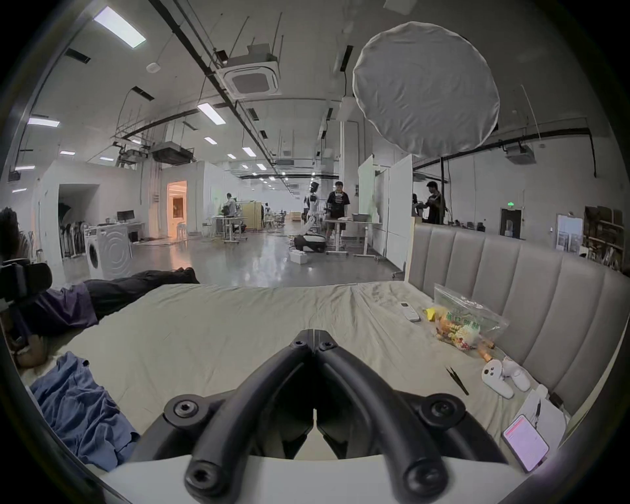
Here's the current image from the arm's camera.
Which is farther from the spot the photo was taken from, the point at (387, 135) or the point at (355, 115)?
[A] the point at (355, 115)
[B] the point at (387, 135)
A
At what distance from the camera does the point at (247, 269) appear?
[A] 0.71 meters
[B] 0.35 meters
[C] 1.44 meters
[D] 2.92 meters
D
Depth to the point at (180, 169), please.
[A] 10.86 meters
[B] 2.86 meters
[C] 5.58 meters
C
Is the point at (274, 261) or is the point at (429, 105) the farther one from the camera?
[A] the point at (429, 105)
[B] the point at (274, 261)
B
How much distance lies between the point at (355, 115) and the point at (274, 261), point to point?
[A] 2.67 meters
[B] 11.36 meters
[C] 1.29 meters
[D] 5.50 meters
D
Using depth, how far is the point at (387, 135) from the point at (180, 169)?
[A] 14.80 meters
[B] 7.76 meters
[C] 28.22 meters
[D] 4.07 meters
B
Work out how far the point at (192, 324) is from the point at (429, 105).
[A] 3.83 meters
[B] 1.49 meters
[C] 2.39 meters
B
